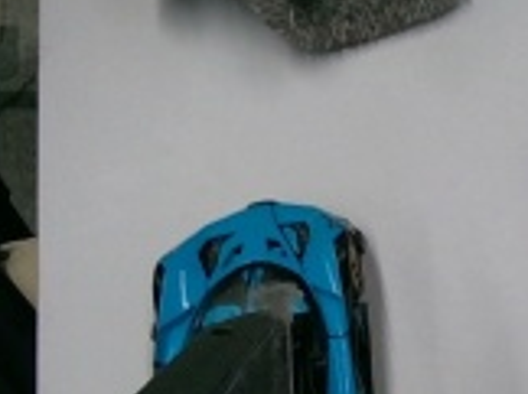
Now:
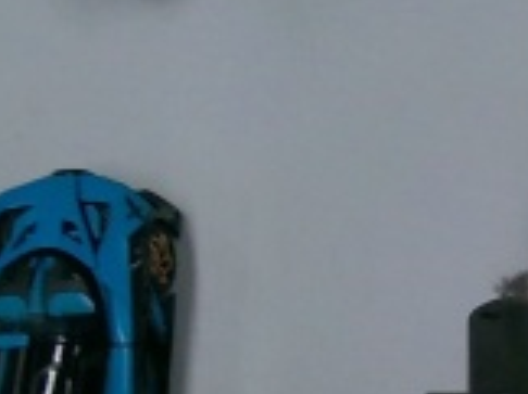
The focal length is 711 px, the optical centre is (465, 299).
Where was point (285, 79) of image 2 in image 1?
[439, 117]
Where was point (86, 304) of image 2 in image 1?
[300, 304]
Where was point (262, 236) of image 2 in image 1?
[439, 246]
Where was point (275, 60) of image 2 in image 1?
[427, 103]
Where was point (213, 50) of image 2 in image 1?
[371, 102]
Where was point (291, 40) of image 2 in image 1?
[439, 87]
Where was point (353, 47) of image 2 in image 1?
[495, 86]
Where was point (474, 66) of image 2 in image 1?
out of view
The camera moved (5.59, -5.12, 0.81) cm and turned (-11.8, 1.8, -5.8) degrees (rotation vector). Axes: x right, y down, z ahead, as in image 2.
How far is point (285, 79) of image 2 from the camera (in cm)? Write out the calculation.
Match in image 1: (439, 117)
Lens distortion: small
Without the rotation = (439, 117) rotated by (11.8, -1.8, 5.8) degrees = (441, -53)
Disparity in x = 441 − 285 = 156 px
Pixels from centre = 441 − 465 = -24 px
Depth = (focal length × move right − pixels from centre × move ahead) ÷ disparity = (711 × 5.59 − (-24) × 0.81) ÷ 156 = (3974.49 − (-19.44)) ÷ 156 = 3993.93 ÷ 156 = 25.6 cm
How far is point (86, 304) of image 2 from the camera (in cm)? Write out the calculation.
Match in image 1: (300, 304)
Lens distortion: small
Without the rotation = (300, 304) rotated by (11.8, -1.8, 5.8) degrees = (280, 137)
Disparity in x = 280 − 86 = 194 px
Pixels from centre = 280 − 465 = -185 px
Depth = (focal length × move right − pixels from centre × move ahead) ÷ disparity = (711 × 5.59 − (-185) × 0.81) ÷ 194 = (3974.49 − (-149.85)) ÷ 194 = 4124.34 ÷ 194 = 21.3 cm
